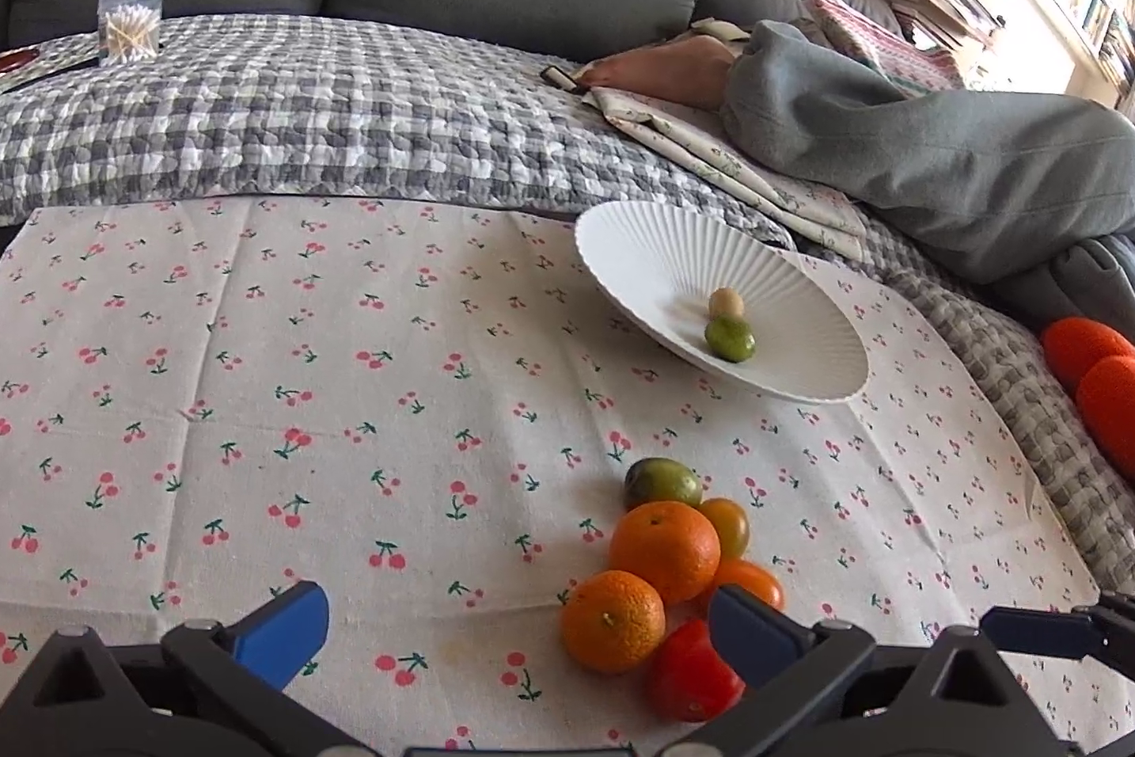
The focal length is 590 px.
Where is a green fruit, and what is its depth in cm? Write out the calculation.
Pixel: (651, 479)
Endpoints: (623, 485), (698, 480)
Span in the image = sqrt((698 - 623)^2 + (485 - 480)^2) = 75 px
Real span: about 3.5 cm
Depth = focal length * real span / span in the image = 590 * 3.5 / 75 = 27.5 cm
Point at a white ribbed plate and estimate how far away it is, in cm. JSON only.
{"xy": [655, 258], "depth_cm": 40.4}
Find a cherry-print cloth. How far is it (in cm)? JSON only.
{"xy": [176, 412], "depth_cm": 24.1}
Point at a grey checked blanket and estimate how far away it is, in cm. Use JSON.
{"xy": [247, 104], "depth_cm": 36.1}
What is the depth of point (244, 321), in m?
0.292
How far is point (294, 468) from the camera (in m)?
0.240
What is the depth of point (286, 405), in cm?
26.2
